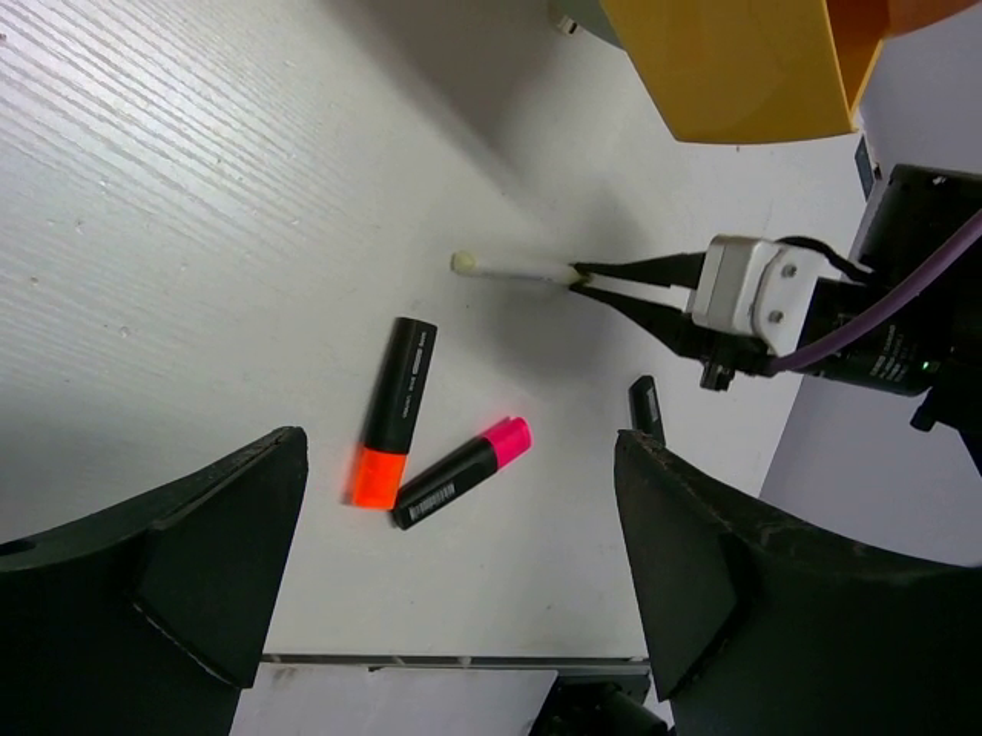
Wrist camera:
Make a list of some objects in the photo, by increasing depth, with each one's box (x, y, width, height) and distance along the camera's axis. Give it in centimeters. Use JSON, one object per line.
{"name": "yellow plastic container", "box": [601, 0, 287, 144], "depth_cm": 24.2}
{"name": "orange and black highlighter", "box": [351, 317, 86, 194], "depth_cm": 32.2}
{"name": "small black object", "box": [364, 317, 73, 138], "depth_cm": 32.2}
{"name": "small black object", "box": [391, 437, 108, 94], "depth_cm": 37.4}
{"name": "small black object", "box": [629, 376, 37, 69], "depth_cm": 51.4}

